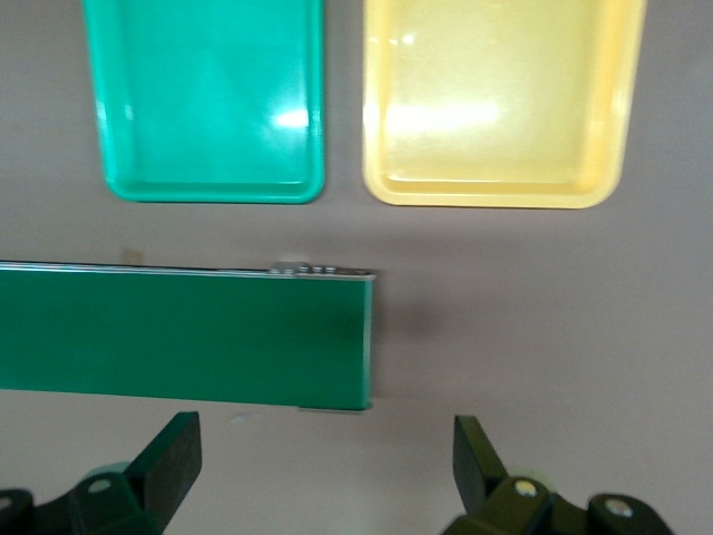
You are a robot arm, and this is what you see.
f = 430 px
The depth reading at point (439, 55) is 45.6 cm.
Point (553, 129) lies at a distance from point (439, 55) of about 14.6 cm.
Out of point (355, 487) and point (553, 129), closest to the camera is point (553, 129).
